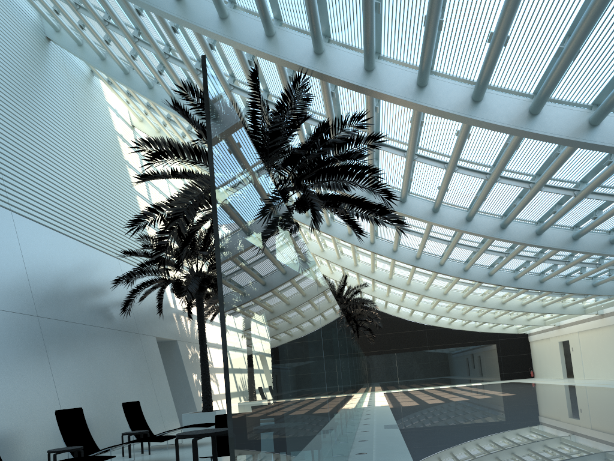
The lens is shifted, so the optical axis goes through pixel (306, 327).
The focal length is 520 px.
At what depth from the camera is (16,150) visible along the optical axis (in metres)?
12.9

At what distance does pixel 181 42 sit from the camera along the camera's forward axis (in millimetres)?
12440

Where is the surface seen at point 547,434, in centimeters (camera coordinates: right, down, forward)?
(428, 190, 931)

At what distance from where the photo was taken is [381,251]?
827 inches

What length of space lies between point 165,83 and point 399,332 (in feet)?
90.3

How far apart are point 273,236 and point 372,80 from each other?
695 centimetres

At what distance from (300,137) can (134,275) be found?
19.5 ft

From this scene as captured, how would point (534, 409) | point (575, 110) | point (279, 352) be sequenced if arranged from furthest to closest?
point (534, 409) > point (575, 110) > point (279, 352)

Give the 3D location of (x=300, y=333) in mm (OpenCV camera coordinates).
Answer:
(-50, 44, 4159)

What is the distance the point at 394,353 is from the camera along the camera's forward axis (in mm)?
39102

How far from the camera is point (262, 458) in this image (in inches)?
94.8

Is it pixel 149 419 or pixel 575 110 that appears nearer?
pixel 575 110

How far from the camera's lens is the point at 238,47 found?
31.5ft

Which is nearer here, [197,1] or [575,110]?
[575,110]

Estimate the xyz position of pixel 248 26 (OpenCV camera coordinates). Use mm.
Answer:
(-1055, -5439, 9431)

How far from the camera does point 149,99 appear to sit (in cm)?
1629

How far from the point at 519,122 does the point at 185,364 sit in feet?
47.6

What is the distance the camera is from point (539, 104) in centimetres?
831

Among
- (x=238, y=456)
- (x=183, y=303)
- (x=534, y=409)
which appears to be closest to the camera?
(x=238, y=456)

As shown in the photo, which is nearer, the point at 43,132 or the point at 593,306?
the point at 43,132

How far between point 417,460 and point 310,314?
388cm

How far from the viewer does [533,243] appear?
47.1 feet

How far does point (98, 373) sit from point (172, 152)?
23.2 ft
